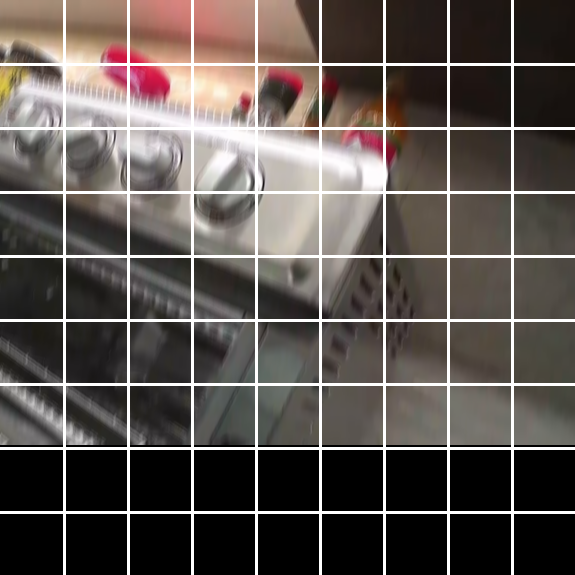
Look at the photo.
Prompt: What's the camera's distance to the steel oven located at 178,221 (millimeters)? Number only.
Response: 343

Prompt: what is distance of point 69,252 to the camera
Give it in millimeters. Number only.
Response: 406

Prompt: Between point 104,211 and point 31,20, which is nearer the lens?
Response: point 104,211

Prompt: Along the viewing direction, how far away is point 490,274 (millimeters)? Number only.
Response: 644

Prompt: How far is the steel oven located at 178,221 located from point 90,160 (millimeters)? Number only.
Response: 105

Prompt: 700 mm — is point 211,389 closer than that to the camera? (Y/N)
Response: Y

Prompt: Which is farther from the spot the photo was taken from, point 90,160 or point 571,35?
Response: point 571,35

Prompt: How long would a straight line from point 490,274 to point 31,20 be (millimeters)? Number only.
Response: 1136

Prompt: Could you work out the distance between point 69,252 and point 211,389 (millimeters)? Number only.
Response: 186

